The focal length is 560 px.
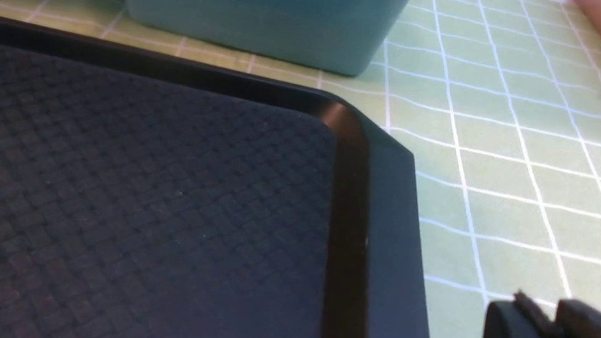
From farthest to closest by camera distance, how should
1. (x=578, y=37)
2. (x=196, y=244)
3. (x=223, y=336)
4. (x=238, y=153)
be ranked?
(x=578, y=37)
(x=238, y=153)
(x=196, y=244)
(x=223, y=336)

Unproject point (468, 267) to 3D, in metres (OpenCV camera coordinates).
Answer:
(0.086, 0.051, 0.285)

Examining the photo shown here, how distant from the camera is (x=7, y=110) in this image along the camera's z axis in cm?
30.8

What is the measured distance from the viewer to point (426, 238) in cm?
29.6

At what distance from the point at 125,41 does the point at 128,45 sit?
3.2 cm

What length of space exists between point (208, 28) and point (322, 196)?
0.16m

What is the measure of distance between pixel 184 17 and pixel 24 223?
185mm

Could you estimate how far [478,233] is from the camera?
1.003ft

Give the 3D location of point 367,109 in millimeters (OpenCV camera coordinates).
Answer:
(45, -40, 378)

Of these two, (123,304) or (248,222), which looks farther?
(248,222)

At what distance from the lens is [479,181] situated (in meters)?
0.34

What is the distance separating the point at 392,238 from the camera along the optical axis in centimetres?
25.2

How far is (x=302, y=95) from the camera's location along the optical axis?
35.6 centimetres

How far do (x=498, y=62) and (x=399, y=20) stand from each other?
0.09 metres

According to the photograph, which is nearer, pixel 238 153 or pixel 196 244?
pixel 196 244

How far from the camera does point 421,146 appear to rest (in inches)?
14.03

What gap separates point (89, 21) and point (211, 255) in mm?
211

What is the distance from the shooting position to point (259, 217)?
0.929ft

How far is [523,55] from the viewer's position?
0.47 metres

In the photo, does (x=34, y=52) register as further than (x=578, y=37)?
No

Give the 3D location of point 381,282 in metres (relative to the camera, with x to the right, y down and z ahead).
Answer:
(0.034, 0.047, 0.233)

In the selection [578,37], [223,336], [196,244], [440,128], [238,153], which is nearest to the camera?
[223,336]

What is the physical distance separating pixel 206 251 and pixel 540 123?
0.27 metres
